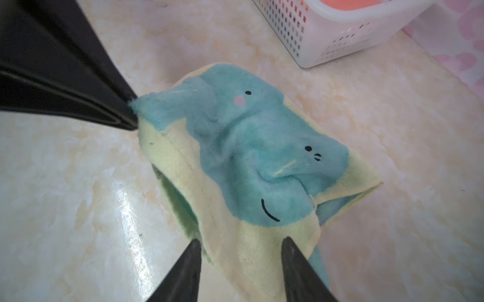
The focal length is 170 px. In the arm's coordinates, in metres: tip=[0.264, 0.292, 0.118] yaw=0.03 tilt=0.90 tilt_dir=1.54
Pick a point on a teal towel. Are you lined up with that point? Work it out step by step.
Teal towel: pixel (237, 136)
Going straight down, the gripper lands at: (231, 240)
Offset right in the picture ≈ 0.004 m
Offset up in the picture ≈ 0.106 m
Picture right, in the arm's axes = (cos(yaw), sin(yaw)) = (cos(0.03), sin(0.03)) = (1.000, 0.030)
Picture up, in the arm's axes = (-sin(yaw), cos(yaw)) = (-0.030, 1.000)
Move = offset right · picture right + offset up · picture up = 0.004 · (1.000, 0.030) + 0.106 · (-0.030, 1.000) = (0.001, 0.106) m
Target = tip + move = (0.264, 0.292) + (0.001, 0.106) = (0.265, 0.398) m
Distance to move = √(0.001² + 0.106²) = 0.106 m
Lined up (within 0.02 m)? 0.106 ≥ 0.02, so no
